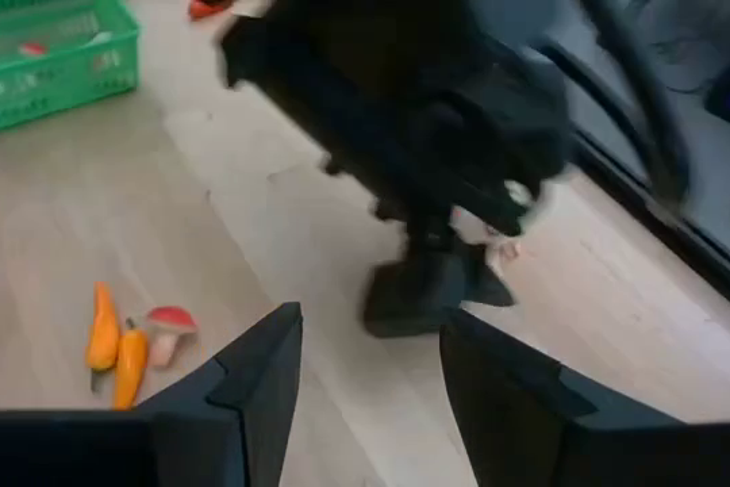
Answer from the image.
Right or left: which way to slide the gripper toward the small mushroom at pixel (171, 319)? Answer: left
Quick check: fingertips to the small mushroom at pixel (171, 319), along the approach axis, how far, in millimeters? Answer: 128
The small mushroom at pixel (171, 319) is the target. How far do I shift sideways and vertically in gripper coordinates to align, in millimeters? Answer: left 106, down 74
